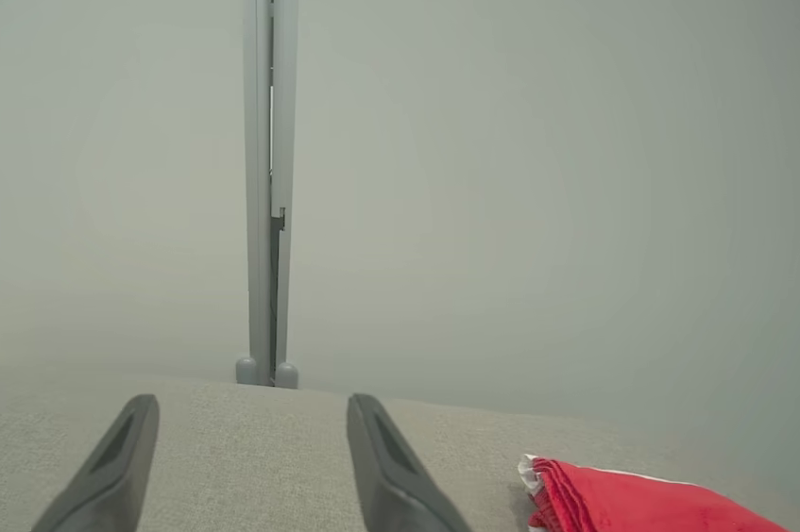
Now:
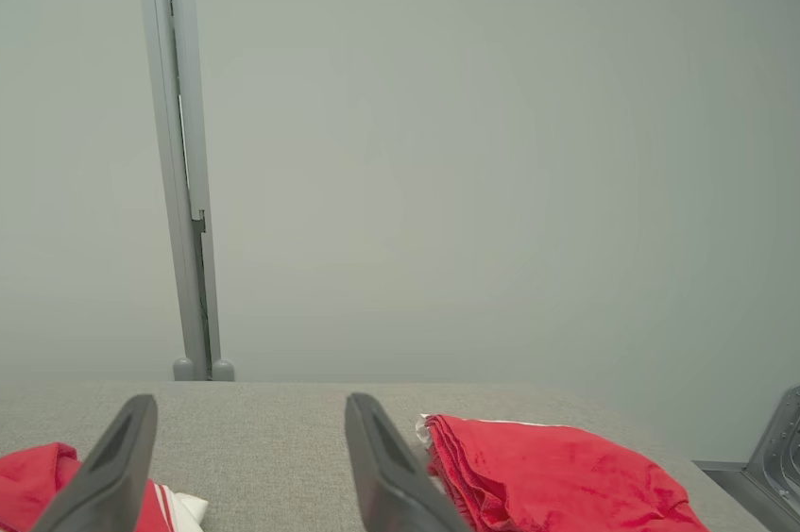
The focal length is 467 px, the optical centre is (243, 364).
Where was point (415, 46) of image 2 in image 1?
[534, 44]
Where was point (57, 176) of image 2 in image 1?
[138, 165]
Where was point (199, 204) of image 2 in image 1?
[281, 201]
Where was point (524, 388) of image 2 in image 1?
[633, 430]
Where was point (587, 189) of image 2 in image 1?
[715, 212]
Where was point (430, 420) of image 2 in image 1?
[540, 464]
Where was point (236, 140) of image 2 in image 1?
[326, 136]
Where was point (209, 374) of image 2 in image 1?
[271, 377]
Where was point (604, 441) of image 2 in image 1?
[743, 510]
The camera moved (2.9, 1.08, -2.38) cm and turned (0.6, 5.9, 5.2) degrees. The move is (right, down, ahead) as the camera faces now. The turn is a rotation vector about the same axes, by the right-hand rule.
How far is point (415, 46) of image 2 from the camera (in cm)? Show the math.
Same point in image 1: (534, 44)
Lens distortion: too large to triangulate
Depth by eye ≈ 59.5 cm
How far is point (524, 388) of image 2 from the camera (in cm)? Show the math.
Same point in image 1: (633, 430)
Lens distortion: too large to triangulate
Depth by eye ≈ 49.5 cm
